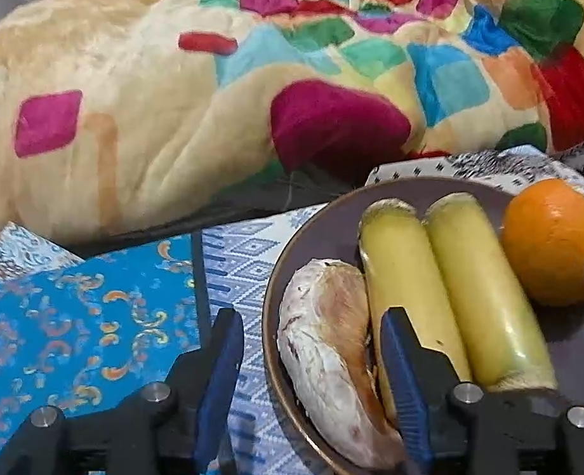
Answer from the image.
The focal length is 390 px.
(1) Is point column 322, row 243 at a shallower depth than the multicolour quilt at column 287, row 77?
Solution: Yes.
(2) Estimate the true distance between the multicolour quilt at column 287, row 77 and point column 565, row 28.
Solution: About 48.2 cm.
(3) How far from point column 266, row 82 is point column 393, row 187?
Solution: About 19.9 cm.
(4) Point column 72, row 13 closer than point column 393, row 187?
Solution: No.
